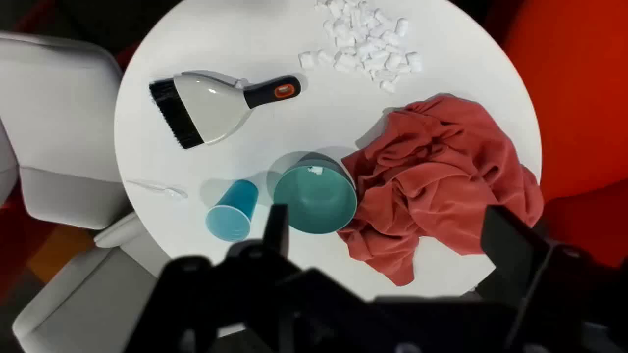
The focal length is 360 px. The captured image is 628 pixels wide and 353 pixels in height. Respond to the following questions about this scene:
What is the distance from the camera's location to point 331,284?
9.3 cm

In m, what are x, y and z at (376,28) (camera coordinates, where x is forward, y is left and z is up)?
(0.593, -0.099, 0.247)

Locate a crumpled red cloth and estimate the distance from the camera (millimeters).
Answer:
[436, 171], 629 millimeters

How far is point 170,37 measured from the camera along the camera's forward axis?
64.4cm

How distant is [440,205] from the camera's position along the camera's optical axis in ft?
2.152

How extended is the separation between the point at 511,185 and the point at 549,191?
1.674ft

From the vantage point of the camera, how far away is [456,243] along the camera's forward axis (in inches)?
27.25

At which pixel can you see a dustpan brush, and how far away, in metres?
[216, 105], 0.673 metres

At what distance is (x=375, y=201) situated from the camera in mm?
708

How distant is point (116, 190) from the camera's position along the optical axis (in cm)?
121.6

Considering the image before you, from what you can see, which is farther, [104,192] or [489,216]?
[104,192]

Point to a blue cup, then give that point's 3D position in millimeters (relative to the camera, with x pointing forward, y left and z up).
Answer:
[235,208], at (699, 158, -58)

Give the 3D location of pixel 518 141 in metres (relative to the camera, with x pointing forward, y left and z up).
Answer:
(0.670, -0.376, 0.069)

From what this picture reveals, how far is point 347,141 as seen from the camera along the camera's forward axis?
71.2cm

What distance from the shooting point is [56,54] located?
2.975 ft

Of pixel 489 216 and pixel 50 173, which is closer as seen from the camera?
pixel 489 216

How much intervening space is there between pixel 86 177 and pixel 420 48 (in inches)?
43.84

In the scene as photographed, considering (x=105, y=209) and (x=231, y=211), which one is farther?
(x=105, y=209)

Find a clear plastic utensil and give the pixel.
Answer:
(159, 189)

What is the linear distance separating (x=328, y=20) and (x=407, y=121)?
0.731 feet

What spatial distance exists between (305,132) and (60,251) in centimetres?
154.2
